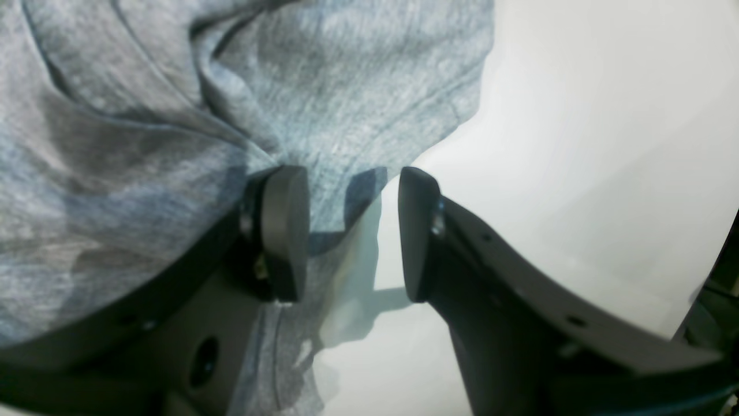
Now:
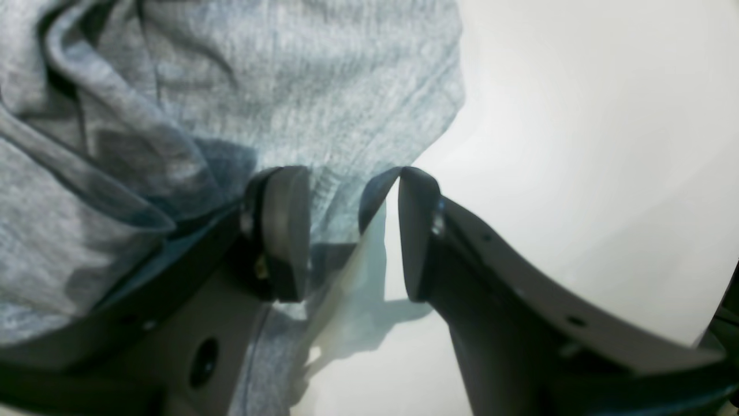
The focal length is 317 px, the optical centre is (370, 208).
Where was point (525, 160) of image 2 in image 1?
[538, 79]
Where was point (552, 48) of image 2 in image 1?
out of view
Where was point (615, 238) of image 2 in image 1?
[621, 174]
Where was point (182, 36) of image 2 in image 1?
moved
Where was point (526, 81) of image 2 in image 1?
out of view
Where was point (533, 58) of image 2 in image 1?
out of view
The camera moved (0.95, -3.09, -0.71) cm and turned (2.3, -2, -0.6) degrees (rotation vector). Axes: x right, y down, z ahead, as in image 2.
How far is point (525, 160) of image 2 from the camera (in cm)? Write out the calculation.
In image 1: (538, 79)
Lens distortion: small
Corrected for the turn = (538, 79) rotated by (-2.3, 2, 0.6) degrees = (551, 93)
Shift in y = 93 − 160 = -67 px
Pixels from centre = 93 − 208 = -115 px
Depth = (focal length × move down − pixels from centre × move ahead) / shift = (317 × (-3.09) − (-115) × (-0.71)) / (-67) = (-979.53 − 81.65) / (-67) = -1061.18 / (-67) = 15.8 cm
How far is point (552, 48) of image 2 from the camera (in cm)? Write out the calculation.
In image 1: out of view, so can't triangulate
Depth ≈ 14.2 cm
